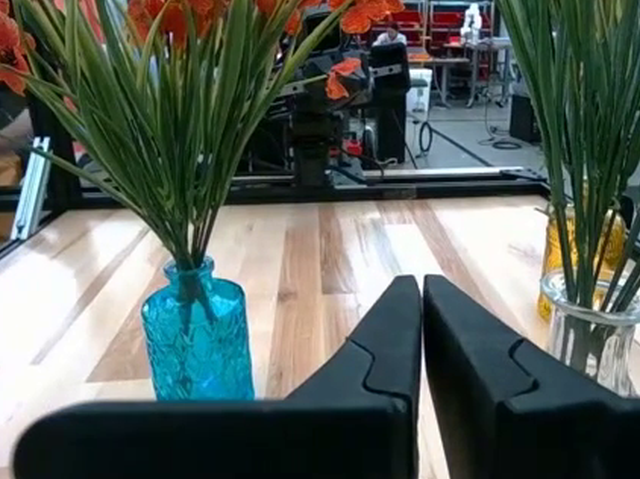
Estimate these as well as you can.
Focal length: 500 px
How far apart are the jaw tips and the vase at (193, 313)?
Something like 22.1 centimetres.
